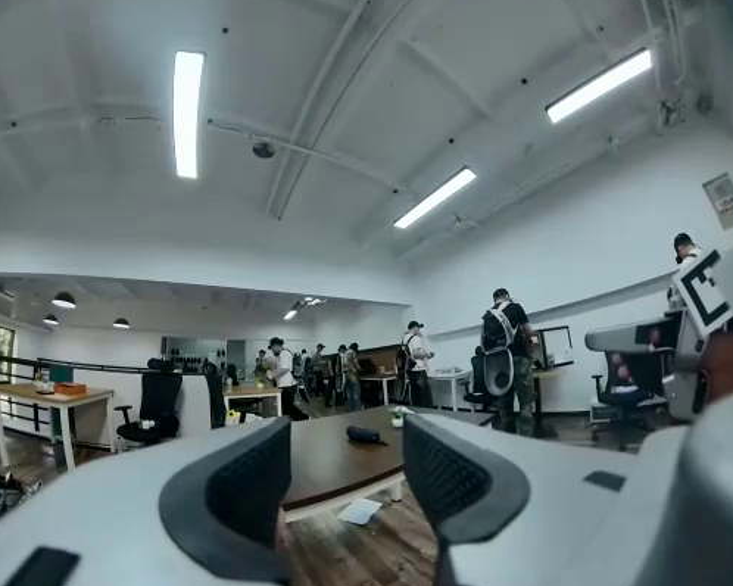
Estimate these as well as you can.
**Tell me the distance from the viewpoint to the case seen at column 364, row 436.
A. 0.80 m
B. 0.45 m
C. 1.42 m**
A. 0.80 m

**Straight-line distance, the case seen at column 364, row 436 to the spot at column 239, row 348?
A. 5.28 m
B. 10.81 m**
A. 5.28 m

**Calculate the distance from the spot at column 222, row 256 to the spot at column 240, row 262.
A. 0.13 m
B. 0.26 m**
B. 0.26 m

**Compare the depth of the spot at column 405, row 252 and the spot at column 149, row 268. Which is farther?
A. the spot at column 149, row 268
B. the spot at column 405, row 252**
B. the spot at column 405, row 252

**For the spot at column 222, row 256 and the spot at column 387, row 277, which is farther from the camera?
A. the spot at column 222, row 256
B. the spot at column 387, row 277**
B. the spot at column 387, row 277

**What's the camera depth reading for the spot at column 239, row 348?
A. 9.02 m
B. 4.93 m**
B. 4.93 m

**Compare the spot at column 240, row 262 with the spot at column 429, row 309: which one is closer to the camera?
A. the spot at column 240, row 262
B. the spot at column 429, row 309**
A. the spot at column 240, row 262

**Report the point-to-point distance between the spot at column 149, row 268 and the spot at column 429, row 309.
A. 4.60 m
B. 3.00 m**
A. 4.60 m

